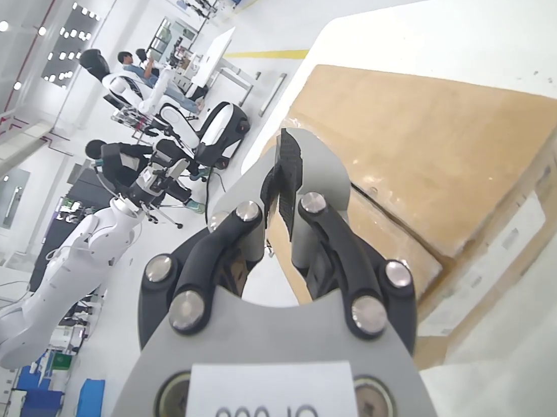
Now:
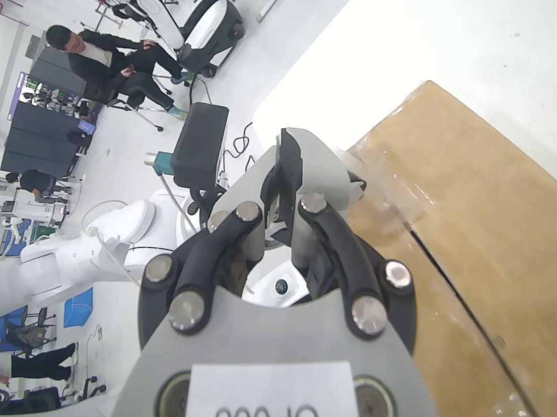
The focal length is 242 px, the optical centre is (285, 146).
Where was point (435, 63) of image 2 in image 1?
hidden
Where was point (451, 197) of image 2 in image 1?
[330, 114]
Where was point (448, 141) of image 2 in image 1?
[326, 85]
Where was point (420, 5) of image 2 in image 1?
[342, 46]
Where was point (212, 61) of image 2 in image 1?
[224, 153]
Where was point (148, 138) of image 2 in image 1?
[168, 238]
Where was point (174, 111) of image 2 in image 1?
[192, 205]
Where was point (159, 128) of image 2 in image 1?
[179, 225]
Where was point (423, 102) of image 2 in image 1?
[312, 73]
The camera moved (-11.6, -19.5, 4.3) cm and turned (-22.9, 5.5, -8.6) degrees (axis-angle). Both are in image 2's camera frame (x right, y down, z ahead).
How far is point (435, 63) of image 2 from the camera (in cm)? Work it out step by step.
In image 1: hidden, so can't triangulate
Depth ≈ 41.3 cm
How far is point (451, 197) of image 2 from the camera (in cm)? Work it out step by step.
In image 1: (330, 114)
Lens distortion: too large to triangulate
Depth ≈ 22.1 cm
